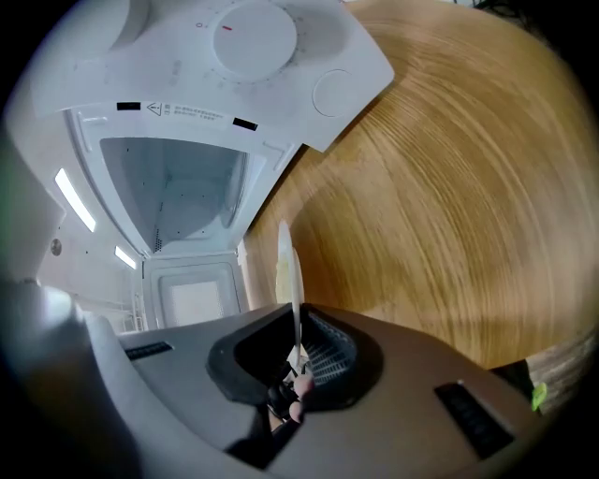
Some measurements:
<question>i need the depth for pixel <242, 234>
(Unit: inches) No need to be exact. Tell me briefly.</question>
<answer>Relative to the camera, pixel <242, 234> sits at a depth of 12 inches.</answer>
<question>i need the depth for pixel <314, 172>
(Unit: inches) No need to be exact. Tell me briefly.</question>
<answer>Relative to the camera, pixel <314, 172> sits at a depth of 6 inches.</answer>
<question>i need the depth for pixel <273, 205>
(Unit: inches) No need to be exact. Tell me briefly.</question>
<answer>Relative to the camera, pixel <273, 205> sits at a depth of 9 inches.</answer>
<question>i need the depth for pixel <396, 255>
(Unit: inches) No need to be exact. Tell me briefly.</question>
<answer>Relative to the camera, pixel <396, 255> sits at a depth of 4 inches.</answer>
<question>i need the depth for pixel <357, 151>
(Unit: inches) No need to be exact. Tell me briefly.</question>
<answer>Relative to the camera, pixel <357, 151> sits at a depth of 4 inches.</answer>
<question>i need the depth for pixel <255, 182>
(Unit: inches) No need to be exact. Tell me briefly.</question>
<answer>Relative to the camera, pixel <255, 182> sits at a depth of 7 inches.</answer>
